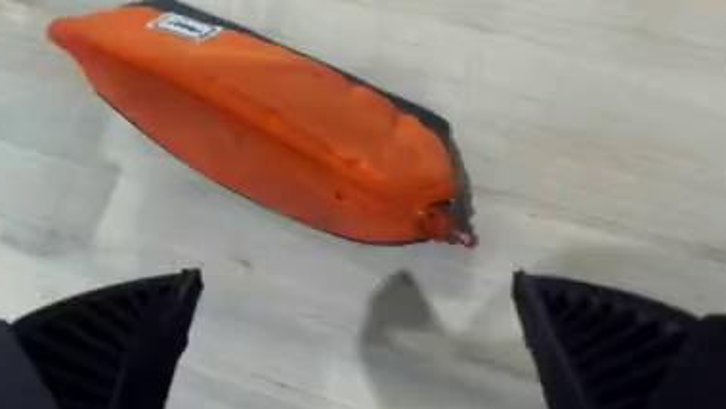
The distance from the pouch at (268, 121) to point (386, 27) is 12 cm.
Of the pouch at (268, 121) and point (558, 203), the one nearer the lens is the pouch at (268, 121).
The direct distance between point (308, 43) and point (587, 192) works out to 18 cm.
In this image, the depth of point (449, 232) is roughly 36 cm.
Going straight from point (558, 203) to point (73, 67) covers 32 cm.
Point (587, 192) is at a depth of 38 cm.
